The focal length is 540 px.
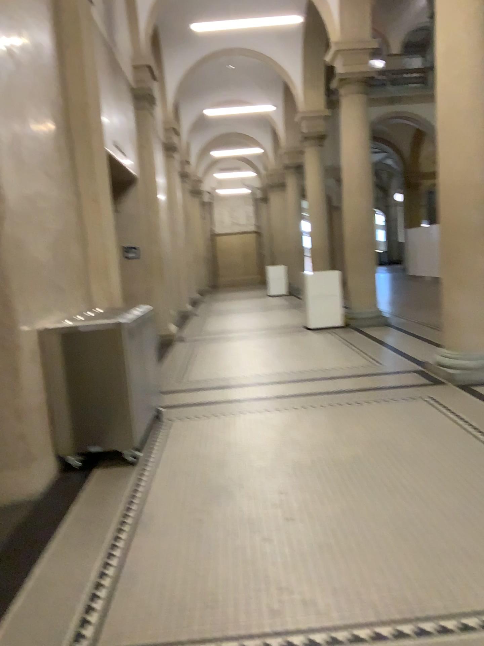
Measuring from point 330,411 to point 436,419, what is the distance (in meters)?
0.88

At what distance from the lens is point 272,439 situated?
4.06 meters

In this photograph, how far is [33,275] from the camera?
3611 millimetres

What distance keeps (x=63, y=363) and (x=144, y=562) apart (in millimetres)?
1569

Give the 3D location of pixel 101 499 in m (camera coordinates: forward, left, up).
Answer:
(3.24, 0.85, -1.07)

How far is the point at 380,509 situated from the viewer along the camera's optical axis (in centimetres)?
283

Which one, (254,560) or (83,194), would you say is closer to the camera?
(254,560)

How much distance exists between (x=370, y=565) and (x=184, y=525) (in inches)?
39.2

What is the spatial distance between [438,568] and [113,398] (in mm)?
2241

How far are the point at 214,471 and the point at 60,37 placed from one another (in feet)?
12.5

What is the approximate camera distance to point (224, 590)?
2254 mm

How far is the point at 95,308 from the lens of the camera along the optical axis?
4.97 metres

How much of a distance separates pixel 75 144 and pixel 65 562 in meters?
3.57

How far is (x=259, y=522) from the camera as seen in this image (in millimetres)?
2805

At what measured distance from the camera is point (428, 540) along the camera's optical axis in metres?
2.51

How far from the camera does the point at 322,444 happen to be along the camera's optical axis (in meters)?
3.87

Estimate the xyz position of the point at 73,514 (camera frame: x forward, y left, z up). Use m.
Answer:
(3.07, 0.97, -1.10)

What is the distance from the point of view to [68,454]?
12.0 ft

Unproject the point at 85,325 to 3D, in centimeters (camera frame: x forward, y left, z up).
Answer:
(361, 105, -3)
